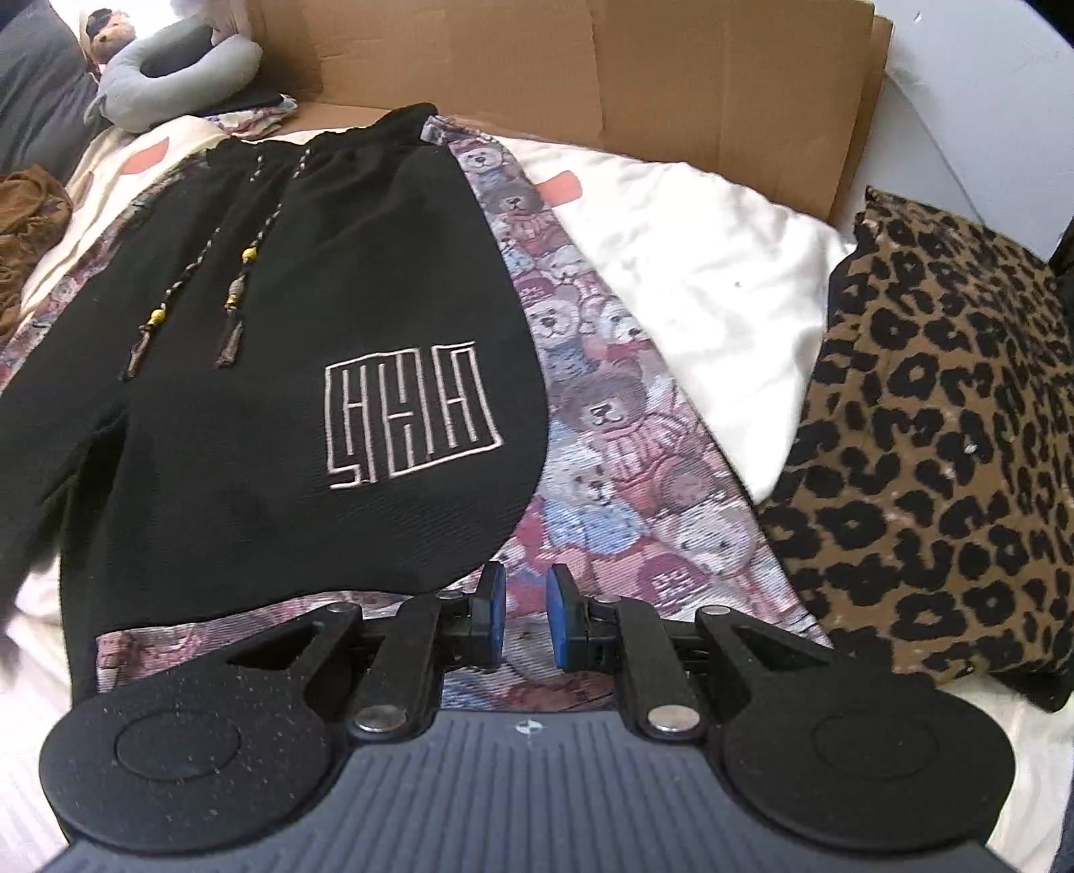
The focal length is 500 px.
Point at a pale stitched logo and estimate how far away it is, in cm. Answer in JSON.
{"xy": [409, 417], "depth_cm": 23.4}
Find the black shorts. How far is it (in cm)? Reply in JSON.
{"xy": [302, 335], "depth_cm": 26.4}
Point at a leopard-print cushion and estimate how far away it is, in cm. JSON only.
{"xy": [940, 437], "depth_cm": 16.4}
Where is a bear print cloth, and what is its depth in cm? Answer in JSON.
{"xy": [604, 437], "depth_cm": 23.0}
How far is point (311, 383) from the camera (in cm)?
24.5
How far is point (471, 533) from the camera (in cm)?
20.3
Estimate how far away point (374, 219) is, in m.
0.309
